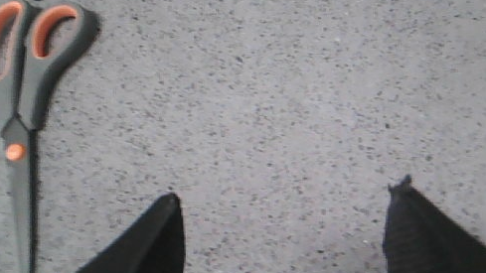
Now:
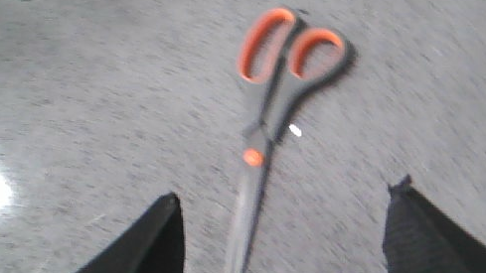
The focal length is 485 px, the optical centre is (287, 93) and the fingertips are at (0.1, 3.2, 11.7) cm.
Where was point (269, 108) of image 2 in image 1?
[21, 99]
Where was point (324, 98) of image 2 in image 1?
[78, 70]
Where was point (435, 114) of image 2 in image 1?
[186, 44]
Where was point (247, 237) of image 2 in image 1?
[30, 229]
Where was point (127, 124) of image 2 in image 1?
out of view
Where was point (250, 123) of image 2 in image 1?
[6, 122]
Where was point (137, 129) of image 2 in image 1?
out of view
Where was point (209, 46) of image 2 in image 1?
out of view
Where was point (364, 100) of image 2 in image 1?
[117, 57]
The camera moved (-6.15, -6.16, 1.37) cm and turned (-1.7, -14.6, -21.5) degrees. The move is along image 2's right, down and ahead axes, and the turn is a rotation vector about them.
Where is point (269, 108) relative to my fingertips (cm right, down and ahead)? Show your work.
In image 1: (21, 99)
Lens distortion: small
Without the rotation = (21, 99) rotated by (1.7, 14.6, 21.5) degrees = (179, 18)
Disparity in x = 179 - 269 = -90 px
Pixels from centre = 179 - 287 = -108 px
Depth = (focal length · move right - pixels from centre · move ahead) / disparity = (485 · (-6.15) - (-108) · 1.37) / (-90) = (-2982.75 - (-147.96)) / (-90) = -2834.79 / (-90) = 31.5 cm
Right of the camera = (x - centre x) · depth / focal length = (269 - 287) · 31.5 / 485 = -1.2 cm
Down from the camera = (y - centre y) · depth / focal length = (108 - 93) · 31.5 / 485 = 1.0 cm
From the fingertips = (right, down, depth) - fingertips = (-1.2, 1.0, 31.5) - (0.1, 3.2, 11.7) = (-1.3, -2.2, 19.8) cm
If I closed now, would that point be between the fingertips? no
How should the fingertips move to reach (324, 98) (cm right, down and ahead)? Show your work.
In image 1: (78, 70)
Lens distortion: small
Without the rotation = (78, 70) rotated by (1.7, 14.6, 21.5) degrees = (233, 10)
Disparity in x = 233 - 324 = -91 px
Pixels from centre = 233 - 287 = -54 px
Depth = (focal length · move right - pixels from centre · move ahead) / disparity = (485 · (-6.15) - (-54) · 1.37) / (-91) = (-2982.75 - (-73.98)) / (-91) = -2908.77 / (-91) = 32.0 cm
Right of the camera = (x - centre x) · depth / focal length = (324 - 287) · 32.0 / 485 = 2.4 cm
Down from the camera = (y - centre y) · depth / focal length = (98 - 93) · 32.0 / 485 = 0.3 cm
From the fingertips = (right, down, depth) - fingertips = (2.4, 0.3, 32.0) - (0.1, 3.2, 11.7) = (2.3, -2.9, 20.3) cm
If I closed now, would that point be between the fingertips? no
